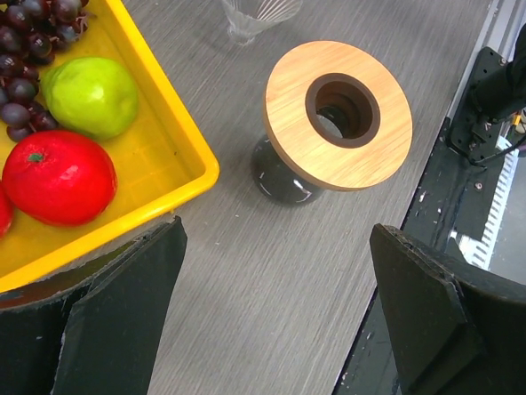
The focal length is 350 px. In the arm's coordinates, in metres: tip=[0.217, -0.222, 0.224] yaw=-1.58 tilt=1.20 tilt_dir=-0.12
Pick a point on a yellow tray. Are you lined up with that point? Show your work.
Yellow tray: at (166, 165)
Where the gripper would land if it went straight down: (220, 269)
Error right in the image ≈ -0.060 m
Error up in the image ≈ 0.100 m
Image right, in the arm's axes = (cos(yaw), sin(yaw)) = (cos(-1.58), sin(-1.58)) = (-0.009, -1.000)
Image up, in the arm's axes = (-sin(yaw), cos(yaw)) = (1.000, -0.009)
Move = error right × image right + error up × image up = -0.060 × (-0.009, -1.000) + 0.100 × (1.000, -0.009) = (0.101, 0.059) m
Goal = tip + move = (0.217, -0.222) + (0.101, 0.059) = (0.318, -0.163) m
Length of the move = √(0.101² + 0.059²) = 0.117 m
Lined up (within 0.02 m)? 0.117 ≥ 0.02, so no
